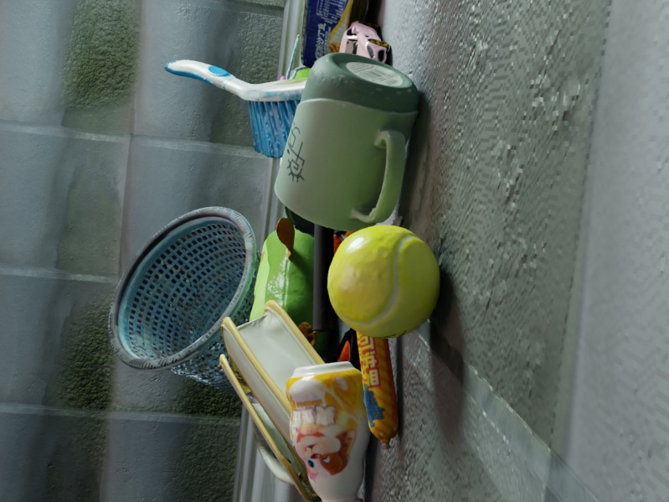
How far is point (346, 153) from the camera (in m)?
0.50
